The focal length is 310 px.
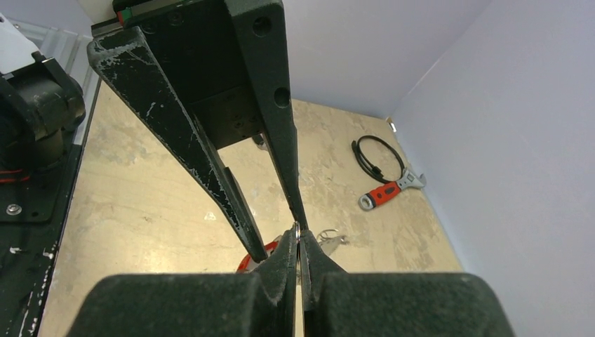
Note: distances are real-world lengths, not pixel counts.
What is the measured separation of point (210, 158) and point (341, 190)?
20.06 inches

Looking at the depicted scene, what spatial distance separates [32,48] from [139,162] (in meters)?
0.20

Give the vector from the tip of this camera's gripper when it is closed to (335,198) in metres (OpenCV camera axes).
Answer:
(0.066, 0.026, 0.465)

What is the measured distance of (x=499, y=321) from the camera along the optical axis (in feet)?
0.10

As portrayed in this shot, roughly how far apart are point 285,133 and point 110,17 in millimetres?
85

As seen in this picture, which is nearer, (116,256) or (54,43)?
(116,256)

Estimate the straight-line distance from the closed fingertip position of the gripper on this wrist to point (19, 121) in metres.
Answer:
0.34

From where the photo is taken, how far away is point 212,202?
48.7 cm

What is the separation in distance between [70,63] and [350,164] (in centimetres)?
57.2

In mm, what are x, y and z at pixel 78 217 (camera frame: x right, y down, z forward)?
(-291, 59, 390)

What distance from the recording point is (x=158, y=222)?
16.97 inches

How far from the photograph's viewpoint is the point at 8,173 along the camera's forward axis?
372mm

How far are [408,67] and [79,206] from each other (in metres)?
0.77

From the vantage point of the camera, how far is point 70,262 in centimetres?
35.8

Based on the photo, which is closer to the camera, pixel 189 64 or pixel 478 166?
pixel 189 64

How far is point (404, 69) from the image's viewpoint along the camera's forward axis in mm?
802

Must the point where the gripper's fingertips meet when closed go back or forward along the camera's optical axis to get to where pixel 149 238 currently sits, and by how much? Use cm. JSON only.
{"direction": "forward", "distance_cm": 26.5}

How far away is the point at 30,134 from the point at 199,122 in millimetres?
298

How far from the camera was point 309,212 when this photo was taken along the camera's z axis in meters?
0.56

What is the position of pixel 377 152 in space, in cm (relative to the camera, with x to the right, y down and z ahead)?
(18.9, -5.3, 78.2)

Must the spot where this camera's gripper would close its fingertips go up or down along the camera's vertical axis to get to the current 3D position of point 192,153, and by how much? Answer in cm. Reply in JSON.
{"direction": "up", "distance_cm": 3.5}

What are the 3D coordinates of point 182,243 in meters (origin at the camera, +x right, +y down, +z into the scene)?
(-0.171, 0.100, 0.428)

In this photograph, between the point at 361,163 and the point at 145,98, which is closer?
the point at 145,98

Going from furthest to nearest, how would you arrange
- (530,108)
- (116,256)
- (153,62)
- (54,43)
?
(530,108) → (54,43) → (116,256) → (153,62)

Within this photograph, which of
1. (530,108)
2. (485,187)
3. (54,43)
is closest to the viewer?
(54,43)

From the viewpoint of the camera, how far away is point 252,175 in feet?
1.83

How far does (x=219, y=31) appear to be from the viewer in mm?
123
